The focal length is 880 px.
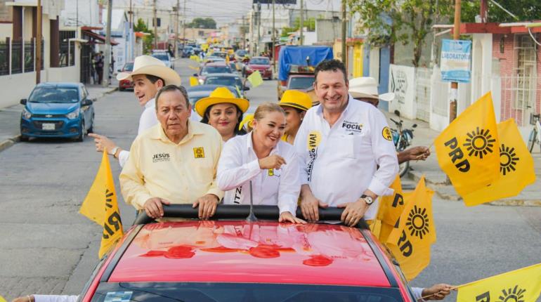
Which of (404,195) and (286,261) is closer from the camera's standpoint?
(286,261)

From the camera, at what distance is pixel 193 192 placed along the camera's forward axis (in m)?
5.33

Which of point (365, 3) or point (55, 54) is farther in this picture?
point (55, 54)

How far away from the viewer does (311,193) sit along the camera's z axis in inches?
213

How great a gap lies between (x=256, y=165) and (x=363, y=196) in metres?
0.87

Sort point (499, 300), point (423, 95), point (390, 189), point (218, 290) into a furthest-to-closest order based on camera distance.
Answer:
point (423, 95) → point (390, 189) → point (499, 300) → point (218, 290)

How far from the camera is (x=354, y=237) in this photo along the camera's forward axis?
4254 millimetres

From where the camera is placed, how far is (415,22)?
36.1m

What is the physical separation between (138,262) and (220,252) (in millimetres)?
348

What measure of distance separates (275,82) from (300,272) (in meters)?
61.8

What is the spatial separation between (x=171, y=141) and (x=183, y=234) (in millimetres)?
1398

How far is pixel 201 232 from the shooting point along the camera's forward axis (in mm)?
4211

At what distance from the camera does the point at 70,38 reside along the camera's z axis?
51062mm

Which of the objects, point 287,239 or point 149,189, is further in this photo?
point 149,189

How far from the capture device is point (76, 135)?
23297mm

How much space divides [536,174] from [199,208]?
1325 cm

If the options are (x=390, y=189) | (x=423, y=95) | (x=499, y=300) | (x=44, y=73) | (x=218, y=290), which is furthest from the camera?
(x=44, y=73)

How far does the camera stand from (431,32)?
1453 inches

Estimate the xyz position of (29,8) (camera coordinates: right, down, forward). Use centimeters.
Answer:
(-1148, -682, 4222)

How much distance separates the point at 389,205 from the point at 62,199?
826cm

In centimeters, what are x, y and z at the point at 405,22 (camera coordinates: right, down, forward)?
(534, -511, 3509)

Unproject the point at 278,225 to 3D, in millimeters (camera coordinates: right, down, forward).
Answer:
(41, 375, 4480)

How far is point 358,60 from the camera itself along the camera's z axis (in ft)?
162
